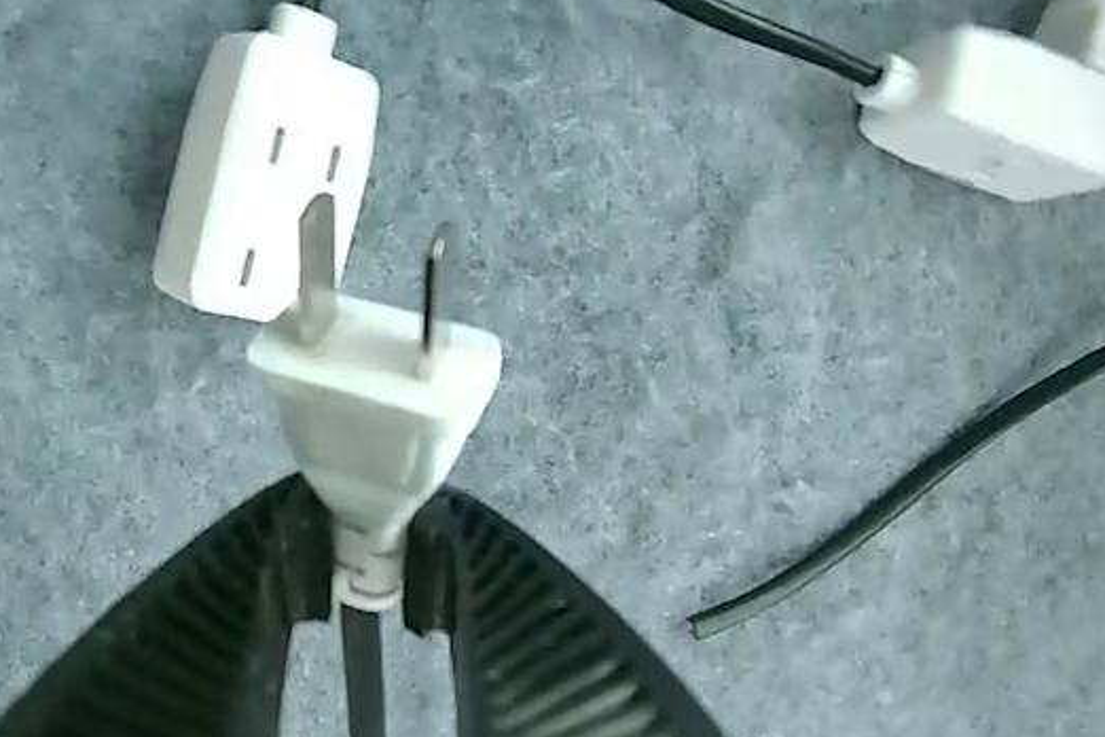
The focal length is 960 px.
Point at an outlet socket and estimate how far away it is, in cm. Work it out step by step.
Position in the image: (265, 172)
Opposite edges: (235, 316), (311, 10)
Apparent span = sqrt((311 - 235)^2 + (316 - 10)^2) = 315 px
Real span: about 6.0 cm
Distance from the camera = focal length * real span / apparent span = 960 * 6.0 / 315 = 18.3 cm
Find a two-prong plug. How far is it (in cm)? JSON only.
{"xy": [375, 390], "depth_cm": 10.1}
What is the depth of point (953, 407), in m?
0.259
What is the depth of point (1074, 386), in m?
0.263
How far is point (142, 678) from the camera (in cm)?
9.1
